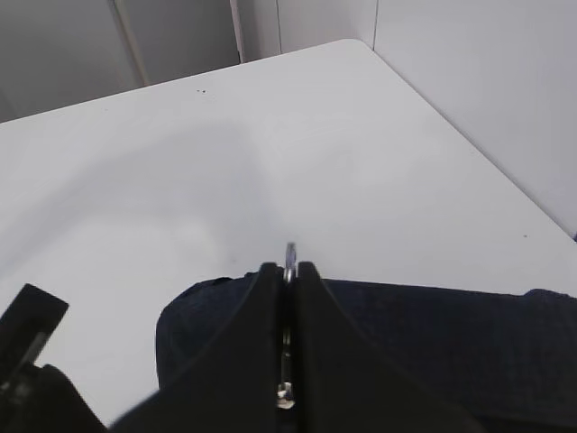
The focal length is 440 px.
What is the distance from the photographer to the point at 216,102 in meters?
0.636

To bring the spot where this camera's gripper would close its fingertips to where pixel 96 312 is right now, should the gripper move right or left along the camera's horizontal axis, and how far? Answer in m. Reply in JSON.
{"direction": "left", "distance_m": 0.176}

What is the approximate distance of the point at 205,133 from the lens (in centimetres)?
58.7

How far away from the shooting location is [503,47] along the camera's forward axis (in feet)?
1.529

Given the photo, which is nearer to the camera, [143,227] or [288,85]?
[143,227]

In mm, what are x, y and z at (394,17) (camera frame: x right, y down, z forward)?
(150, -265, 646)

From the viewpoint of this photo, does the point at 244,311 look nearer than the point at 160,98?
Yes

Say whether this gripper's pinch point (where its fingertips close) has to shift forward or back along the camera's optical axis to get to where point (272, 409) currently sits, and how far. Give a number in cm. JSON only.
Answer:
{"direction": "back", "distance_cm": 6.1}

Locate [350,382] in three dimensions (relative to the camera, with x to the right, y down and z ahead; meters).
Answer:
(0.009, 0.028, 0.068)

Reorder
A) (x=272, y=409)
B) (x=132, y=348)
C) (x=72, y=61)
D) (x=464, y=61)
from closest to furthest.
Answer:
(x=272, y=409), (x=132, y=348), (x=464, y=61), (x=72, y=61)

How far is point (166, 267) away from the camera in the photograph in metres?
0.437

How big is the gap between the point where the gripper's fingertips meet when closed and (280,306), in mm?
24

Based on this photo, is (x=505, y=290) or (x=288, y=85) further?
(x=288, y=85)

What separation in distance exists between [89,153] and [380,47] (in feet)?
1.515

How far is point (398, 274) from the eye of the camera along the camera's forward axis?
1.378 feet

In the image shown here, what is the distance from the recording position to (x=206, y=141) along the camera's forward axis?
1.885 ft

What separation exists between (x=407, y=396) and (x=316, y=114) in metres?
0.561

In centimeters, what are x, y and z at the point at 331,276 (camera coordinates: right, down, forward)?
(3.9, 7.3, 42.2)

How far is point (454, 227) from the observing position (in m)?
0.456

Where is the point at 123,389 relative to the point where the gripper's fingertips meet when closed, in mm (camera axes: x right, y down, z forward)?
(-132, 126, 236)

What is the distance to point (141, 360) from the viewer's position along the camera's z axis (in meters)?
0.373

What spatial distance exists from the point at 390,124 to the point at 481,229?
191 millimetres

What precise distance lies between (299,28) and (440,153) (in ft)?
2.068

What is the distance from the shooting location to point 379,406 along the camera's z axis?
0.061m

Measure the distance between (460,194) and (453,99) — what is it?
14.8 cm

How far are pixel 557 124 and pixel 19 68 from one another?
133.8cm

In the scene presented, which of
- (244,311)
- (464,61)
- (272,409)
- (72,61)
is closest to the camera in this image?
(272,409)
